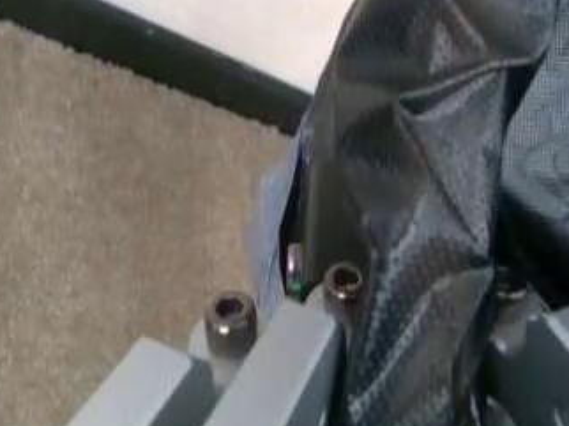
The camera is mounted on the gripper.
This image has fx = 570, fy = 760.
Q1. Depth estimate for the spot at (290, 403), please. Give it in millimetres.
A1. roughly 74 millimetres

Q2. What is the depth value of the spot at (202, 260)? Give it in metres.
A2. roughly 0.518 metres

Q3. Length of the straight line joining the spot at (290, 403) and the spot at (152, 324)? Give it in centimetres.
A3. roughly 42.1 centimetres

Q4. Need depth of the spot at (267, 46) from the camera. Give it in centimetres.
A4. roughly 50.2 centimetres

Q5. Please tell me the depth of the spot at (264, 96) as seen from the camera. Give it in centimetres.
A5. roughly 55.5 centimetres

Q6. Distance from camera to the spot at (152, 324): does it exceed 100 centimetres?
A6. nope

